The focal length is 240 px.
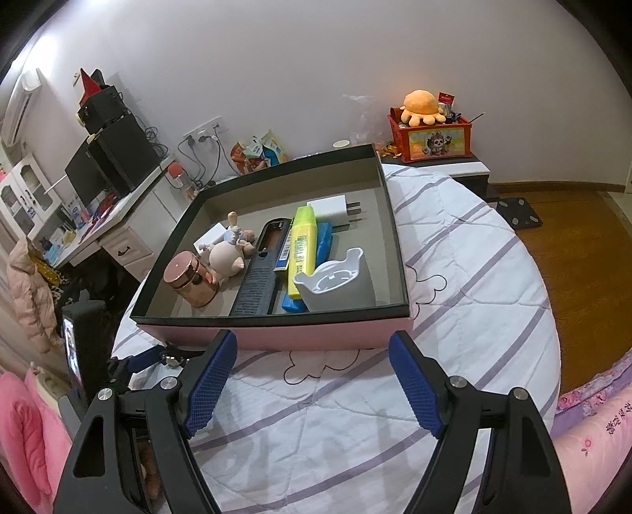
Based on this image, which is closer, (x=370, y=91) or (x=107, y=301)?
(x=370, y=91)

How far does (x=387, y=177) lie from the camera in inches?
12.34

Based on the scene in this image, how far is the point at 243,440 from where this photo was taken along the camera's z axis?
15.9cm

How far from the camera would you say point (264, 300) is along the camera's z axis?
22.8cm

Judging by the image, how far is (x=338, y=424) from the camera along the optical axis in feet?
0.494

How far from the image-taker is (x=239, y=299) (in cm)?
24.0

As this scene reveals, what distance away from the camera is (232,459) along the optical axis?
14.9cm

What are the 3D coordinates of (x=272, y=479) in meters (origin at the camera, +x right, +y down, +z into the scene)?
(-0.029, 0.156, 0.132)

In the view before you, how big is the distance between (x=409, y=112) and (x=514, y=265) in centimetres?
89.5

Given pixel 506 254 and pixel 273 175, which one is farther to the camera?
pixel 273 175

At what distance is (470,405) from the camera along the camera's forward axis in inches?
2.27

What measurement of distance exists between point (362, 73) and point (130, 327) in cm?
116.6

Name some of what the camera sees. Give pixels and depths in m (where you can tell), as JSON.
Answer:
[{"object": "bedspread", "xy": [454, 277], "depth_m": 0.191}, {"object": "white holder", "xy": [336, 289], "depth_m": 0.166}, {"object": "orange plush", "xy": [421, 106], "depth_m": 0.718}, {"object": "yellow highlighter", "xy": [302, 245], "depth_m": 0.228}, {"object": "white charger", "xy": [336, 210], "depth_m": 0.264}, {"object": "monitor", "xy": [85, 172]}]

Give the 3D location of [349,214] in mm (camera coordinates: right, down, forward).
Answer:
(45, -67, 282)

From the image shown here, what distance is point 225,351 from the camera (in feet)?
0.326

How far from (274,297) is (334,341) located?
8.5cm

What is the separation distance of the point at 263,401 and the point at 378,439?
97 mm

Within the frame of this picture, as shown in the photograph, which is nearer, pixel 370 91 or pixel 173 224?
pixel 370 91
